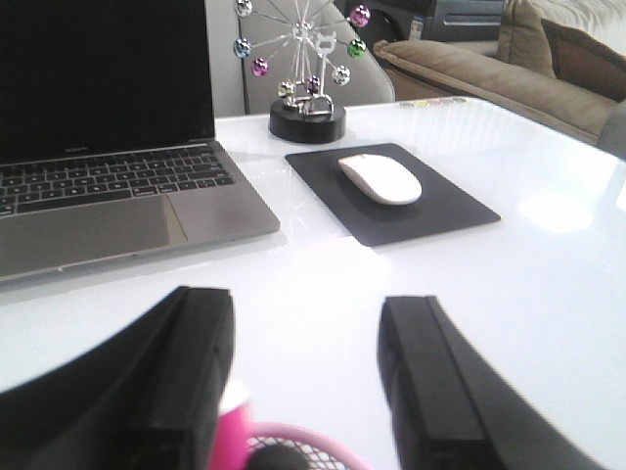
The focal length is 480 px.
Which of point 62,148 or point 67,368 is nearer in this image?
point 67,368

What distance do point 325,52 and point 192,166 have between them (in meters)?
0.22

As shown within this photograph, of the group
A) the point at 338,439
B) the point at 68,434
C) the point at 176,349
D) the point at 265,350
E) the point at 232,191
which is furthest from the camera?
the point at 232,191

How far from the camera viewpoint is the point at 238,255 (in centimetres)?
40.7

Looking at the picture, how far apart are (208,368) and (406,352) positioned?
0.122ft

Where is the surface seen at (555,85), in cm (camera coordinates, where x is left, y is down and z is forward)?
(-61.5, -32.5, 123.3)

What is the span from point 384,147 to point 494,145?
6.43 inches

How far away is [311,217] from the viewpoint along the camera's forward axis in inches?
18.45

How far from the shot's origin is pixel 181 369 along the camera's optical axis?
0.09 meters

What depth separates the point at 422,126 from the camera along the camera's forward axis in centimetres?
72.1

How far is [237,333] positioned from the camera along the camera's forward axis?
331mm

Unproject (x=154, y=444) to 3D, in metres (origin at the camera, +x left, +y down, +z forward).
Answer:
(0.025, 0.036, 0.075)

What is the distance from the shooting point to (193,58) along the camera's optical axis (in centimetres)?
54.5

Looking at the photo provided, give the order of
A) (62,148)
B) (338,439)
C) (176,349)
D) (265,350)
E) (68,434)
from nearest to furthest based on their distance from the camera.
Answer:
1. (68,434)
2. (176,349)
3. (338,439)
4. (265,350)
5. (62,148)

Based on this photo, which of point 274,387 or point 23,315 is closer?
point 274,387

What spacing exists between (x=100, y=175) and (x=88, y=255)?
0.451 feet

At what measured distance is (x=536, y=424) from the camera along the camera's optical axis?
7.3 cm

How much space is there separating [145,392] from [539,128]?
0.79 m

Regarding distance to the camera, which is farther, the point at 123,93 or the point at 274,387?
the point at 123,93

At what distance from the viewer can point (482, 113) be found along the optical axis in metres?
0.80

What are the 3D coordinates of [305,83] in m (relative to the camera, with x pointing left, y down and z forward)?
(0.011, -0.173, 0.642)

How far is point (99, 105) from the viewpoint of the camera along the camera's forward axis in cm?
52.1

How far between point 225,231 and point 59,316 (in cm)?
14.3
